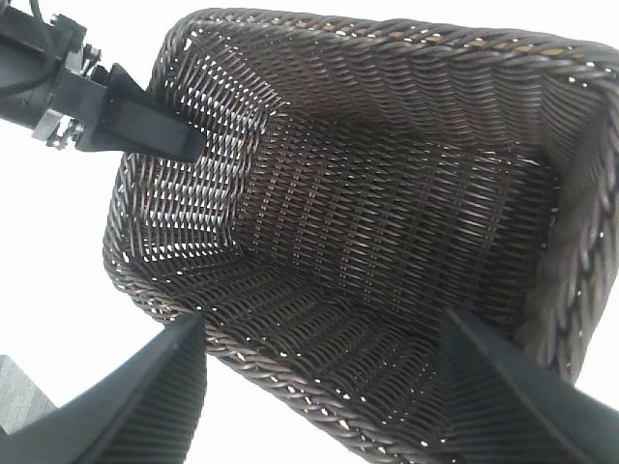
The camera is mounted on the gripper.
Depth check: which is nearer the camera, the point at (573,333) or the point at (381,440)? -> point at (573,333)
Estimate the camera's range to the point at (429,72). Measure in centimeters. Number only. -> 24.0
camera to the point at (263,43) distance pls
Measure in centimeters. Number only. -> 28.6
